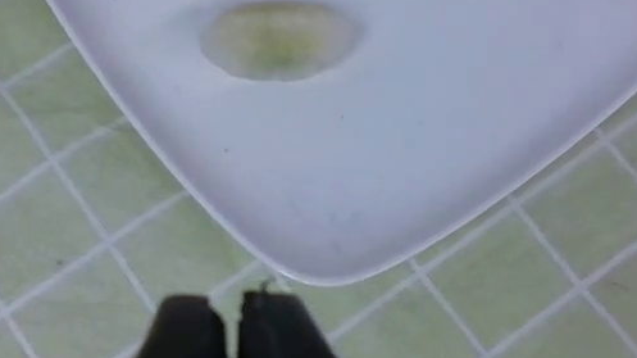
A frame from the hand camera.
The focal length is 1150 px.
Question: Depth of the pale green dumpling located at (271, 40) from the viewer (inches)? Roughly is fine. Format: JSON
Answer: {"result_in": 18}

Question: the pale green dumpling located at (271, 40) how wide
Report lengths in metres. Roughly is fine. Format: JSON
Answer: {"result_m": 0.03}

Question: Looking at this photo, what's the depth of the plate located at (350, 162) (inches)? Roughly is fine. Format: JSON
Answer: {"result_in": 18}

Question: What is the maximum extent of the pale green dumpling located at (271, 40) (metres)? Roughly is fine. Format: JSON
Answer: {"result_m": 0.07}

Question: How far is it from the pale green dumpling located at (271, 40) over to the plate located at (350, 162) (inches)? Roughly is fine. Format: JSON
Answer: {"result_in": 2}

